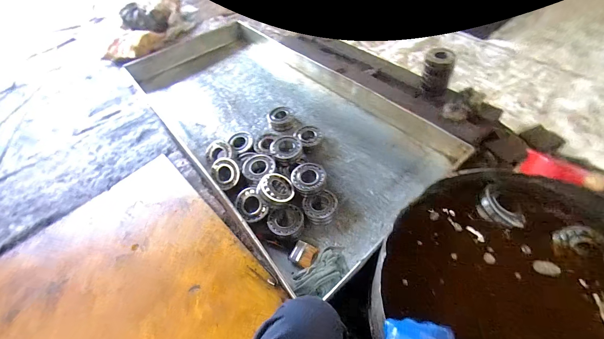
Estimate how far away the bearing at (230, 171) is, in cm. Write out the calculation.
Opposite edges: (225, 157), (225, 190)
Physical size ≈ 11.9 cm
Size in pixels = 190 - 157 = 33 px
Focal length ≈ 260 px
Depth = focal length * physical size / size in pixels = 260 * 11.9 / 33 = 93.8 cm
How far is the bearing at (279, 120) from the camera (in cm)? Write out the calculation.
Opposite edges: (267, 118), (294, 118)
Physical size ≈ 11.9 cm
Size in pixels = 294 - 267 = 27 px
Depth = focal length * physical size / size in pixels = 260 * 11.9 / 27 = 114.6 cm
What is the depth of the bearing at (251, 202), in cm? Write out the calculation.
Opposite edges: (240, 191), (262, 219)
Physical size ≈ 11.5 cm
Size in pixels = sqrt((262 - 240)^2 + (219 - 191)^2) = 36 px
Depth = focal length * physical size / size in pixels = 260 * 11.5 / 36 = 83.1 cm
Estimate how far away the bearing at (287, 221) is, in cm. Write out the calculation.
Opposite edges: (266, 221), (304, 221)
Physical size ≈ 12.1 cm
Size in pixels = 304 - 266 = 38 px
Depth = focal length * physical size / size in pixels = 260 * 12.1 / 38 = 82.8 cm
